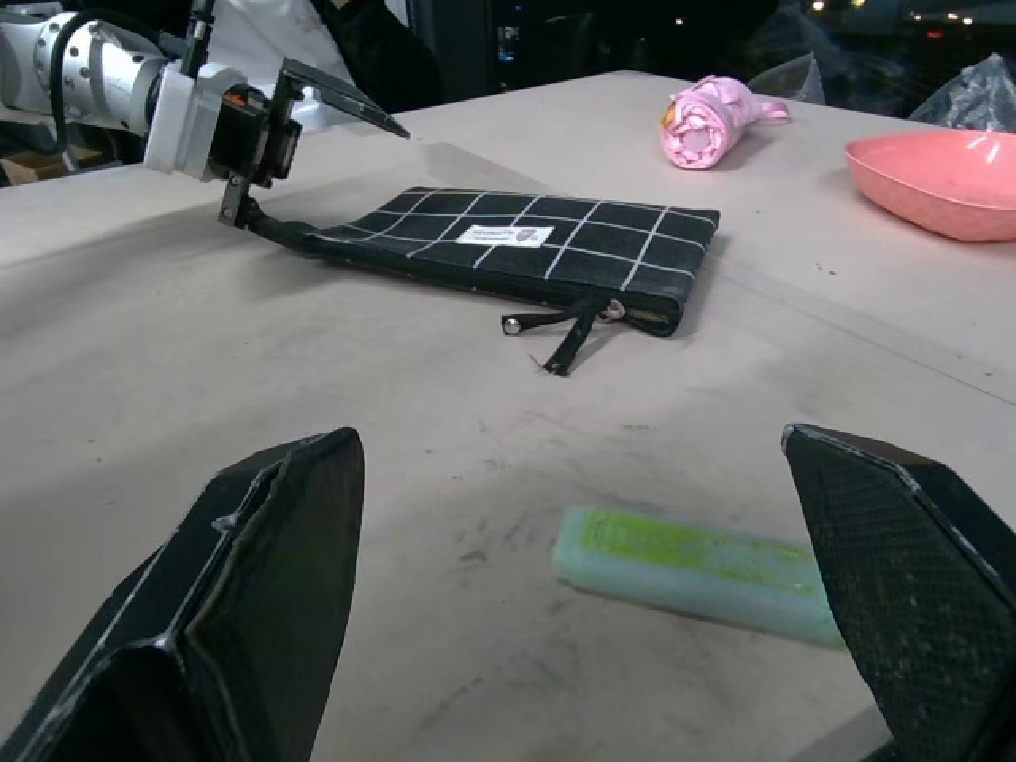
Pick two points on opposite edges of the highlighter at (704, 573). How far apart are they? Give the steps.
Actual size ≈ 2.6 cm
Edge pixels: (695, 616), (715, 527)
Size in pixels = sqrt((715 - 695)^2 + (616 - 527)^2) = 91 px
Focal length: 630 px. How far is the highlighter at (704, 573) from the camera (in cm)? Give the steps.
Distance from the camera = focal length * actual size / size in pixels = 630 * 2.6 / 91 = 18.0 cm
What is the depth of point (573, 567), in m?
0.178
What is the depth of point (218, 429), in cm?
25.1
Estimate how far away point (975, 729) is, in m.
0.061
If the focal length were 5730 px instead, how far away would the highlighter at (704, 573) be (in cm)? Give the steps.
Distance from the camera = focal length * actual size / size in pixels = 5730 * 2.6 / 91 = 163.7 cm
